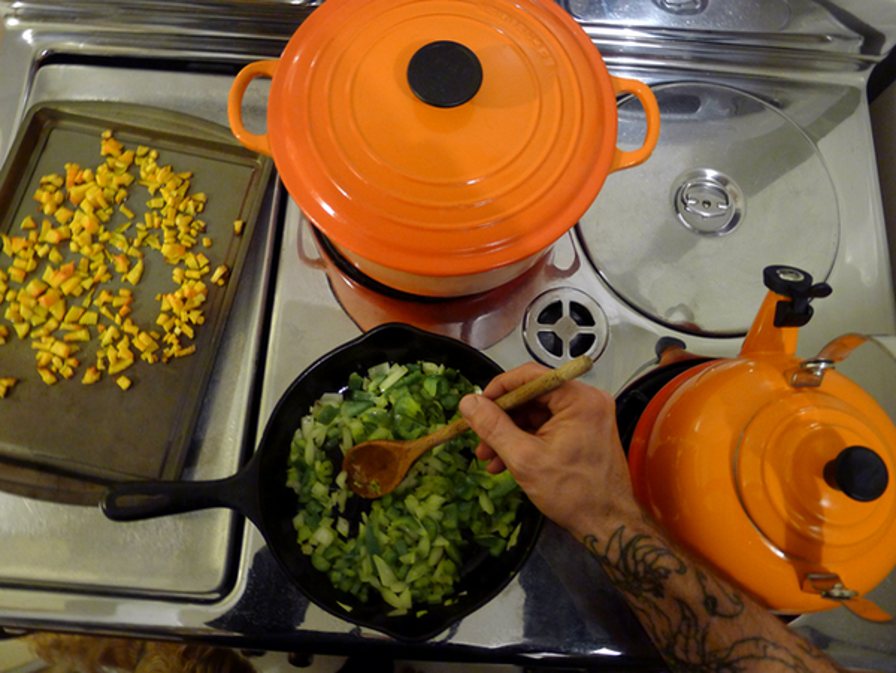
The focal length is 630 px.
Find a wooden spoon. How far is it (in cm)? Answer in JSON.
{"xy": [402, 454], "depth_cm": 56.6}
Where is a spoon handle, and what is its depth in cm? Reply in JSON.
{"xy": [508, 402], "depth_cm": 50.4}
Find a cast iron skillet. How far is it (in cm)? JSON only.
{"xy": [284, 503], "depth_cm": 58.5}
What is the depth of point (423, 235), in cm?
49.7
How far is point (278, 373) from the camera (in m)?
0.675
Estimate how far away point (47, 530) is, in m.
0.646
